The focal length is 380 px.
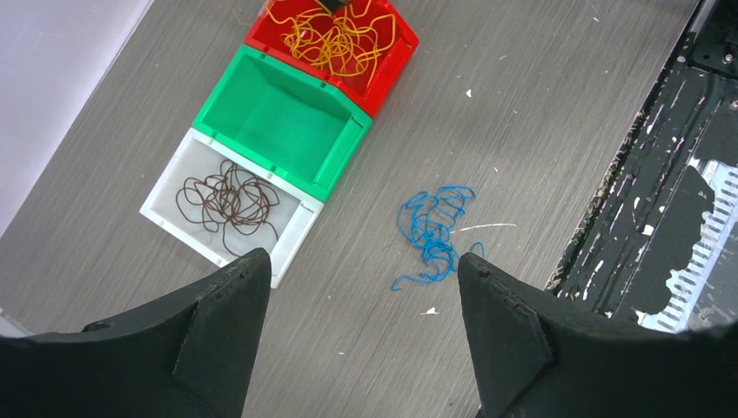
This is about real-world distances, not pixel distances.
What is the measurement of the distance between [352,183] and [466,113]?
0.561ft

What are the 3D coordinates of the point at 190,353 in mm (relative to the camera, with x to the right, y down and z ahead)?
(-39, 31, 83)

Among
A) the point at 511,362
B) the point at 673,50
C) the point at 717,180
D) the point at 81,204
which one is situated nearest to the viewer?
the point at 511,362

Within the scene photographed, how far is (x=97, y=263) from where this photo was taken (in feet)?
1.75

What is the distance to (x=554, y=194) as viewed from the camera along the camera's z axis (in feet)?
1.48

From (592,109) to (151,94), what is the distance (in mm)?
613

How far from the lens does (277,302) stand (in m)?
0.48

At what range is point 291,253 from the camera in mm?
453

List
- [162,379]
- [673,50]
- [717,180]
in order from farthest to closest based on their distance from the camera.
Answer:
[673,50] → [717,180] → [162,379]

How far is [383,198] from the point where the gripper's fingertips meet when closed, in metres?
0.34

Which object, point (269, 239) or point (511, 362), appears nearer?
point (511, 362)

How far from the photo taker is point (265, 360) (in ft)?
1.55

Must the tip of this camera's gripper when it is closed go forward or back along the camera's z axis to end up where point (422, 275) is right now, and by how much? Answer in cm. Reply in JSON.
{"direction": "forward", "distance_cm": 31.0}

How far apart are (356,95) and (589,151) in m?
0.29

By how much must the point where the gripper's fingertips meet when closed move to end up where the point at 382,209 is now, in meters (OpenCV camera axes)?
(0.020, -0.020, 0.331)

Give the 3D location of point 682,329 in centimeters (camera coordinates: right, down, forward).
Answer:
(34.1, 12.8, 40.4)

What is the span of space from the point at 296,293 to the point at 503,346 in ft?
1.34

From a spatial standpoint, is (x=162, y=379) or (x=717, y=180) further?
(x=717, y=180)

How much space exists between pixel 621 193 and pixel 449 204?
7.90 inches

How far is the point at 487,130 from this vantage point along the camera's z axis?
476mm

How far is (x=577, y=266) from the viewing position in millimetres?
434

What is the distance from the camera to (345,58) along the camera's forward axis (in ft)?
1.68

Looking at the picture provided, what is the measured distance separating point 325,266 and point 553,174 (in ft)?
0.99

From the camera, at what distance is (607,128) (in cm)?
45.2

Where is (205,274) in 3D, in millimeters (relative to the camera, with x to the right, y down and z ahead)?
(-219, 85, 504)

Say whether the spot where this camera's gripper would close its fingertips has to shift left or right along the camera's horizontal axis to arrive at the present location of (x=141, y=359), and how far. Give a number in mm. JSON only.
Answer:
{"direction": "left", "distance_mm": 37}
